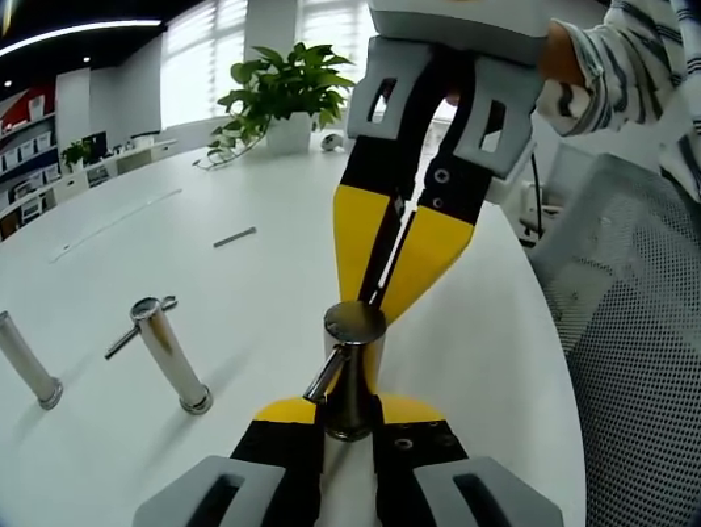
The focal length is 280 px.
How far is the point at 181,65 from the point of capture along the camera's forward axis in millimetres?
2440

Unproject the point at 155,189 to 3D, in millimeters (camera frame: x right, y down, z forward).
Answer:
(-414, -162, 472)

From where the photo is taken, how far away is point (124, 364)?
0.120m

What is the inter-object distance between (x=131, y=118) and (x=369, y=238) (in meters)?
5.215

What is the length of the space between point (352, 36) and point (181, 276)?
2.612 metres

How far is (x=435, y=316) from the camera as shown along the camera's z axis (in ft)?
0.596

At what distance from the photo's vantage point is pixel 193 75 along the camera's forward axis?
2484 mm

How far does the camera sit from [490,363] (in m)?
0.144

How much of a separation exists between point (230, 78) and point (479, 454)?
3.476 metres

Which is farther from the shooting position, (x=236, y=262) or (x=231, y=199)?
(x=231, y=199)

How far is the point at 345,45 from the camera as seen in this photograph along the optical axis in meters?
1.910

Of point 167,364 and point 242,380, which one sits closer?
point 167,364

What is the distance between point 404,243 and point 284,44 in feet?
9.578

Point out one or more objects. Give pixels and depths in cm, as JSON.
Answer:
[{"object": "spare cotter", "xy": [234, 235], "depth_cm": 26.9}]

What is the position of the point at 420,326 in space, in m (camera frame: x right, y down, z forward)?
(0.046, 0.040, 0.172)

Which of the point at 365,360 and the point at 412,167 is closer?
the point at 365,360

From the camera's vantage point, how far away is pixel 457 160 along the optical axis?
0.283 feet

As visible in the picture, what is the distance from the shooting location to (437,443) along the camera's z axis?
0.213 ft
